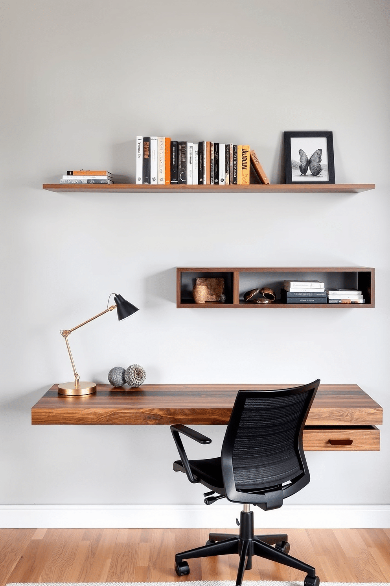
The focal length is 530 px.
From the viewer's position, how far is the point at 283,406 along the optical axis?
87.7 inches

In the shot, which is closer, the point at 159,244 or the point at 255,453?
the point at 255,453

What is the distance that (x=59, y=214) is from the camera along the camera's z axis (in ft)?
9.72

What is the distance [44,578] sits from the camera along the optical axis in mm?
2492

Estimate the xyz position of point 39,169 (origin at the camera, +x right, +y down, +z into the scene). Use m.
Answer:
(-0.87, -0.69, 2.94)

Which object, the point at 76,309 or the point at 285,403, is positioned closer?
the point at 285,403

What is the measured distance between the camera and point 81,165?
2939 millimetres

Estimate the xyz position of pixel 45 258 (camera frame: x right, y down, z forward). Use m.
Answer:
(-0.84, -0.19, 2.98)

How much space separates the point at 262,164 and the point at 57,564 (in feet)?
7.65

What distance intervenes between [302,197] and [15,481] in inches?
90.1

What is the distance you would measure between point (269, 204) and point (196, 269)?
584 millimetres

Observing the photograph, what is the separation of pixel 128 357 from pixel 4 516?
1.14 meters

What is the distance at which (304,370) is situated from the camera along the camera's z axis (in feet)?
9.92

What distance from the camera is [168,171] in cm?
275

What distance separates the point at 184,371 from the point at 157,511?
0.80 m

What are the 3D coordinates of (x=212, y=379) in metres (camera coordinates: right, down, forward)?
(0.10, 0.49, 3.02)

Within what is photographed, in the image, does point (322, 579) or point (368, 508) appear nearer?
point (322, 579)

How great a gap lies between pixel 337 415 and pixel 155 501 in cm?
119

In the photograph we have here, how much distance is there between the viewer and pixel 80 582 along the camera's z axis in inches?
96.7

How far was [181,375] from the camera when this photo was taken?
3021mm

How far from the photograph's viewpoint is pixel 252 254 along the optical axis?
9.79 ft
